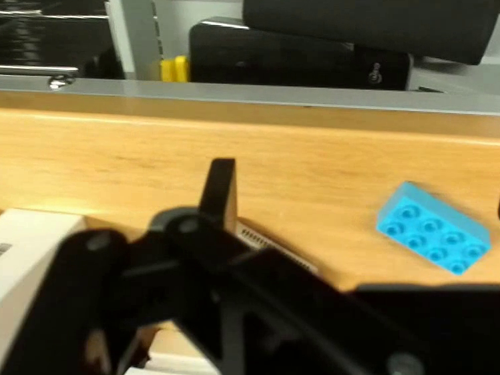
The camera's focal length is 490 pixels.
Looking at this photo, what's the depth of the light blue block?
30.9 cm

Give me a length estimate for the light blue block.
6.7 cm

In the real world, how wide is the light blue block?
3.6 cm

